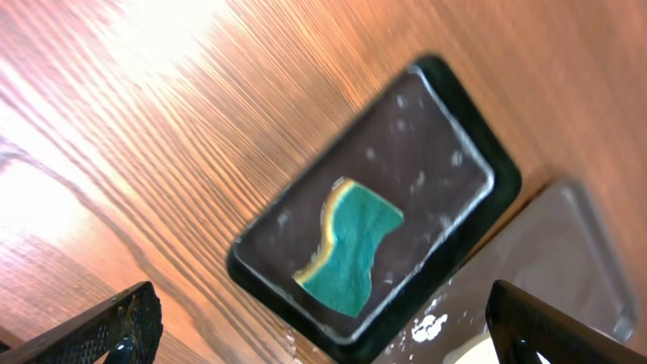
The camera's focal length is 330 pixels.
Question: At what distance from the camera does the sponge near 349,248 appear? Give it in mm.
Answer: 333 mm

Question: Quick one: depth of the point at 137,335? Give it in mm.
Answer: 85 mm

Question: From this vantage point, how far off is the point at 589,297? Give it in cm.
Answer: 45.5 cm

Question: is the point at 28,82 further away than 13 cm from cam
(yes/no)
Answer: Yes

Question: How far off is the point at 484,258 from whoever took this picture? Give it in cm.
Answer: 39.0 cm

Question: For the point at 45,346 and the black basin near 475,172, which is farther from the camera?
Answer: The black basin near 475,172

